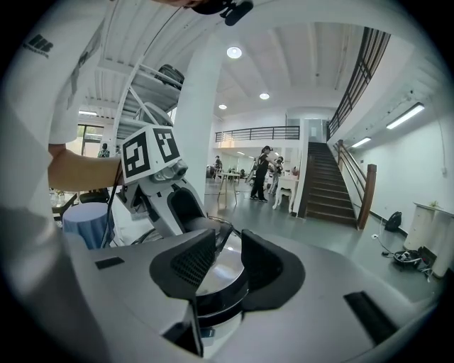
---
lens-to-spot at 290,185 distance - 2.24 m
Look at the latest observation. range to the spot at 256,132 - 6.45 m
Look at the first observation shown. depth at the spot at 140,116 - 0.71 m
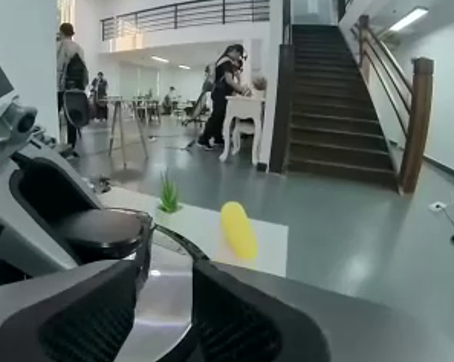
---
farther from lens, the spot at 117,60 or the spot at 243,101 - The spot at 117,60
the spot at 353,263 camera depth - 1.23 m
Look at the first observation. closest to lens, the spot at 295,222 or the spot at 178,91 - The spot at 178,91
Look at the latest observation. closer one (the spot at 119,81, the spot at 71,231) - The spot at 71,231
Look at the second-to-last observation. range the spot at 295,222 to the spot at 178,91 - 2.62 m
